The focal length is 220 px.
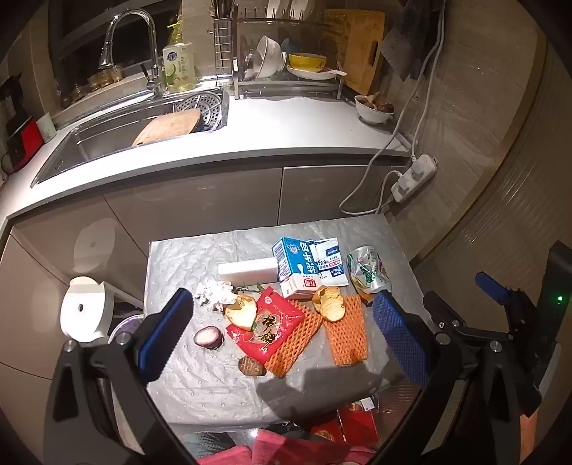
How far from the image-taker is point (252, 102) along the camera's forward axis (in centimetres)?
56.8

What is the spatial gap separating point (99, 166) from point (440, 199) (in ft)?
2.701

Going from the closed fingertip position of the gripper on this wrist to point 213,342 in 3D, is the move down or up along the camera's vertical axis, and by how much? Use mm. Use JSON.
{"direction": "down", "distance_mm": 144}

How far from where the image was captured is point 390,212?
2.091 feet

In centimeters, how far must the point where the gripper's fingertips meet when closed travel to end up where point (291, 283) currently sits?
23.5

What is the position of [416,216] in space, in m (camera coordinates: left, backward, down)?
(-0.367, -0.520, -0.044)

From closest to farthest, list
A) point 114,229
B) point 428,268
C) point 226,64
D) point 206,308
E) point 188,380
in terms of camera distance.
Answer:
point 188,380, point 206,308, point 428,268, point 114,229, point 226,64

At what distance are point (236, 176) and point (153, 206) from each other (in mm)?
224

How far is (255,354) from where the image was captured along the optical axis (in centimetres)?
32.2

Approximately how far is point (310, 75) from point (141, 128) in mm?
678

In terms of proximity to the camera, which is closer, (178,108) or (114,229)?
(114,229)

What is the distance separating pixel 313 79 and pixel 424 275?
2.204 feet

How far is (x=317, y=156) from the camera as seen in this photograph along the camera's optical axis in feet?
1.537

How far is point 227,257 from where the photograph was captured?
0.443 meters

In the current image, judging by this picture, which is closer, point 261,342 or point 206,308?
point 261,342

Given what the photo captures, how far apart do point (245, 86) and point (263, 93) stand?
2.54 inches

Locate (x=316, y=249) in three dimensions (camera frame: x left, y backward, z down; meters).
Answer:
(-0.074, -0.464, 0.036)

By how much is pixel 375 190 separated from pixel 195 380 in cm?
63.3

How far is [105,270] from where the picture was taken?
0.647 metres

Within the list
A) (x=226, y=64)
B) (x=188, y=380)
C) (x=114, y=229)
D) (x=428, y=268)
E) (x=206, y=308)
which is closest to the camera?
(x=188, y=380)

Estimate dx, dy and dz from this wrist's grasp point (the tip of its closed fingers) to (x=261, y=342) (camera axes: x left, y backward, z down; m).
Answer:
(0.035, -0.202, 0.147)

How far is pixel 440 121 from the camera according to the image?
1.176 feet

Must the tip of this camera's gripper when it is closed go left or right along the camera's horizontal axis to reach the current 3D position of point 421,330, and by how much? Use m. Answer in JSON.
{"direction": "right", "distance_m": 0.059}

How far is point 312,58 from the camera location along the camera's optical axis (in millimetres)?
526

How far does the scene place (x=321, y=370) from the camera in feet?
1.060

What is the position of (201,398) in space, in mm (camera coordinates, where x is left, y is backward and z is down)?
(136, -274, 278)

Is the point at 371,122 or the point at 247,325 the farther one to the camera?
the point at 371,122
